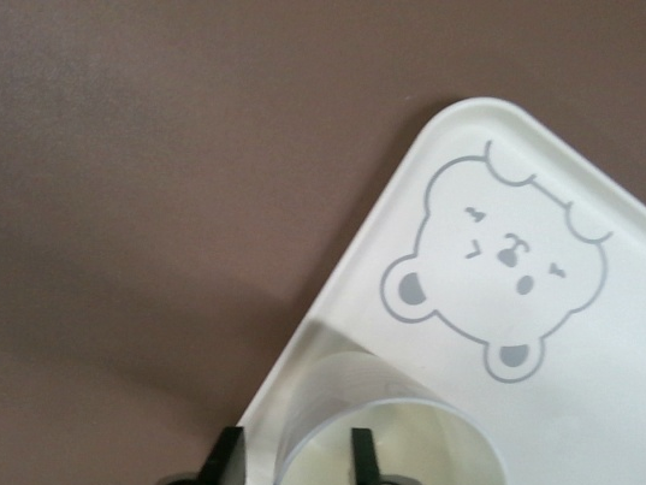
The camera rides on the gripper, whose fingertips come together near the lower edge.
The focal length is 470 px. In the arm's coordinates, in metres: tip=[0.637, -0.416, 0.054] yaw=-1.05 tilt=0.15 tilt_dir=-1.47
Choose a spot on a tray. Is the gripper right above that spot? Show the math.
Tray: pixel (609, 397)
Going straight down, the gripper lands at: (288, 418)
Error right in the image ≈ 0.164 m
Error up in the image ≈ -0.004 m
Image right, in the arm's axes = (cos(yaw), sin(yaw)) = (cos(-1.05), sin(-1.05)) = (0.498, -0.867)
Image up, in the arm's axes = (-sin(yaw), cos(yaw)) = (0.867, 0.498)
Move = error right · image right + error up · image up = 0.164 · (0.498, -0.867) + (-0.004) · (0.867, 0.498) = (0.078, -0.144) m
Goal = tip + move = (0.637, -0.416) + (0.078, -0.144) = (0.715, -0.560) m
Distance to move = √(0.078² + (-0.144)²) = 0.164 m
Lined up (within 0.02 m)? 0.164 ≥ 0.02, so no
